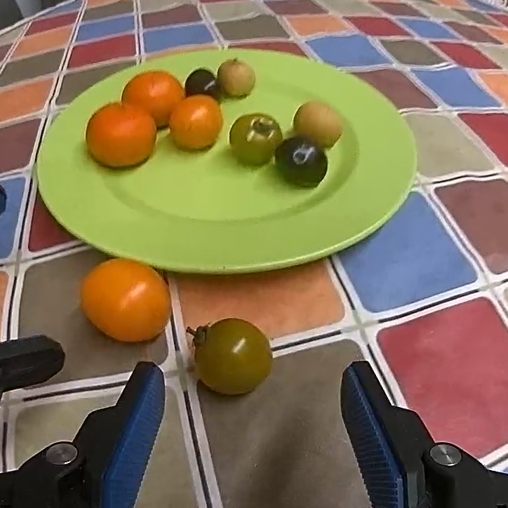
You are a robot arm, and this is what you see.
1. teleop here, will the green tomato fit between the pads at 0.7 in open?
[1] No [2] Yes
1
